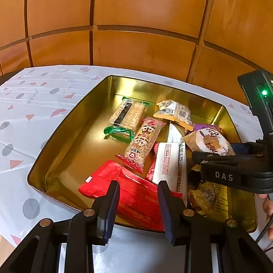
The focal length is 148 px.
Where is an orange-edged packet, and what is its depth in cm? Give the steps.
Location: (175, 112)
Edges: (158, 106), (191, 119)
Size in the image = sqrt((191 - 158)**2 + (119 - 106)**2) = 35 px
True size ~ 6.6 cm
Depth = focal length * true size / size in the image = 148 * 6.6 / 35 = 27.9 cm
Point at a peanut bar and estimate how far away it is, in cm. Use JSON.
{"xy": [144, 140], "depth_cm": 21.3}
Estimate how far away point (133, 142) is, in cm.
21.1
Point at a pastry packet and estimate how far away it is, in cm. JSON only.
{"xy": [210, 143], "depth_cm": 19.8}
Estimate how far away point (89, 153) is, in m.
0.221
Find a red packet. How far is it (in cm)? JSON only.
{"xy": [103, 184], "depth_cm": 17.8}
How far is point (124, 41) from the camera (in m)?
0.428
